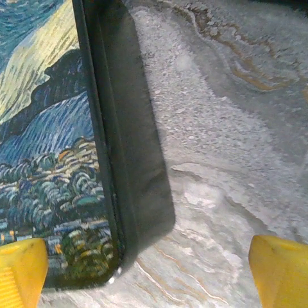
displacement to the box located at (17, 141), fingertip origin, gripper axes
Answer in a sentence. It's 2.3 in left, 1.2 in up and 1.3 in forward.
